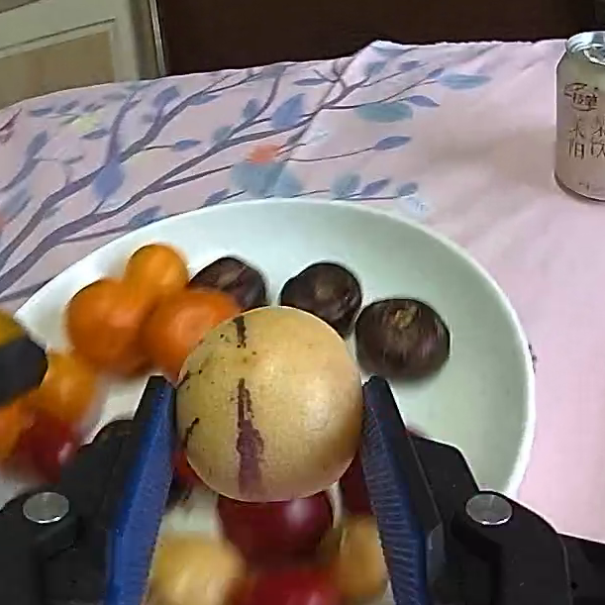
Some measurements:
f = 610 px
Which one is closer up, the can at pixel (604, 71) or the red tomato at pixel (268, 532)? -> The red tomato
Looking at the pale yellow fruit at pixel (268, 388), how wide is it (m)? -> 0.037 m
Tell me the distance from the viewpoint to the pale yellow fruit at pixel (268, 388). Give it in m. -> 0.114 m
